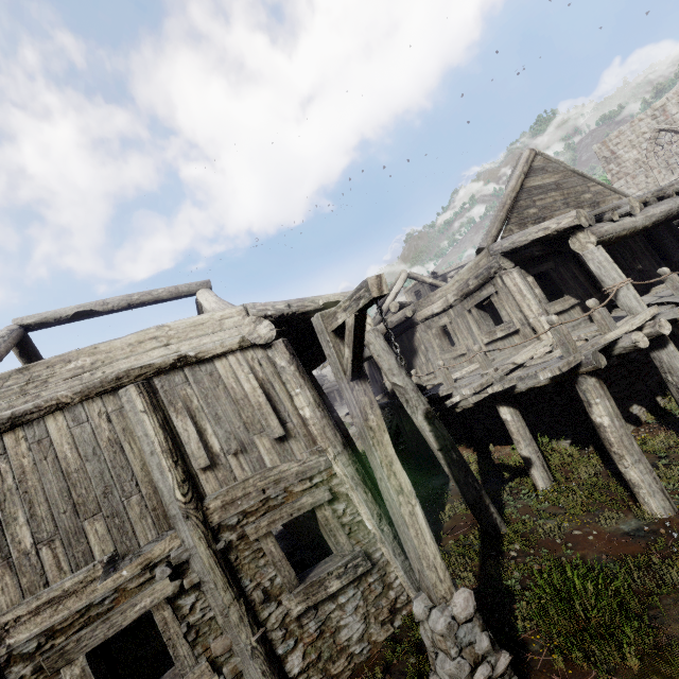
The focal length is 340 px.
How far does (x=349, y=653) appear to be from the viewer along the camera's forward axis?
4977mm

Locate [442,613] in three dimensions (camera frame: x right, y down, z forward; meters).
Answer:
(1.12, 2.96, 3.67)

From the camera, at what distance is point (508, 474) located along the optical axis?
895cm

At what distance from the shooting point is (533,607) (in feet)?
15.1

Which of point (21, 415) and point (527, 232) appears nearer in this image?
point (21, 415)

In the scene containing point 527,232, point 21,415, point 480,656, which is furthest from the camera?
point 527,232

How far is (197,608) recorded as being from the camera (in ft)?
15.1

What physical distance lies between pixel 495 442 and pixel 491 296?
518cm

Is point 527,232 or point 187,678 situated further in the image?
point 527,232

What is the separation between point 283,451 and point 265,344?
1.90 meters

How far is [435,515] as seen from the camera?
8.40 m

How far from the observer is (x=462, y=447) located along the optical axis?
42.0 ft

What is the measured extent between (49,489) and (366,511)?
458 cm

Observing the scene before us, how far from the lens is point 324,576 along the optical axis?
5195 millimetres

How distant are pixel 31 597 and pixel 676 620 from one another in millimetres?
7525

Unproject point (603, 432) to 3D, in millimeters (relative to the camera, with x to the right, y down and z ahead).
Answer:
(4520, 1591, 5820)

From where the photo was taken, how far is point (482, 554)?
624cm

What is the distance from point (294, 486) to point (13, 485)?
3.71 meters

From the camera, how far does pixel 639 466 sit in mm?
5555

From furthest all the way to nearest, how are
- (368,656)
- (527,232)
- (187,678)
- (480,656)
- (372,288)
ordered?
1. (527,232)
2. (368,656)
3. (187,678)
4. (480,656)
5. (372,288)

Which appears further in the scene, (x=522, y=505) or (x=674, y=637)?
(x=522, y=505)

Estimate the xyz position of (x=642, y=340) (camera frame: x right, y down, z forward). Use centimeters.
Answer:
(531, 1, 595)

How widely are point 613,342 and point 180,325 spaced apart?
781cm
